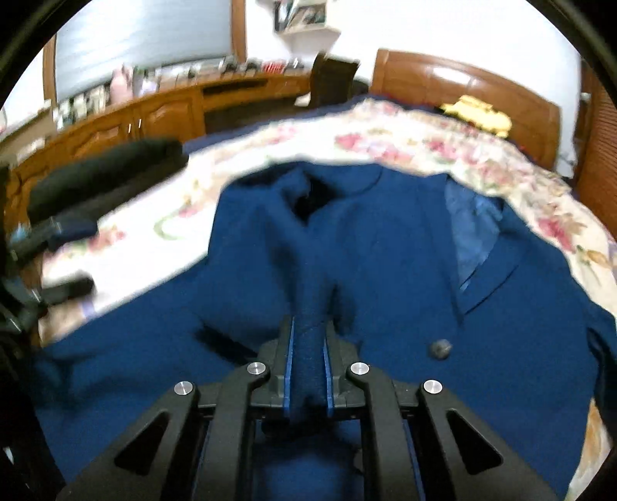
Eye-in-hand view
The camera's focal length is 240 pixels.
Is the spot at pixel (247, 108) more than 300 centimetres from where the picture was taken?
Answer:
no
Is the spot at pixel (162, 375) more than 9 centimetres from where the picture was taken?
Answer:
yes
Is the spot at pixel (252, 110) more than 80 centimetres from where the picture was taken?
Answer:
yes
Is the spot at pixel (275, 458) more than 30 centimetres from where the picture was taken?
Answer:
no
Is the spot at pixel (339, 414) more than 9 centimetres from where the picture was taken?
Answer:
no
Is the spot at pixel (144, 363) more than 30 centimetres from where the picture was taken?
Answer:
no
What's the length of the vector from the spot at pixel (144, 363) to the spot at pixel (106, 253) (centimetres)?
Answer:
22.1 centimetres
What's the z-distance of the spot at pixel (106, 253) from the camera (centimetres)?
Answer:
27.3 centimetres
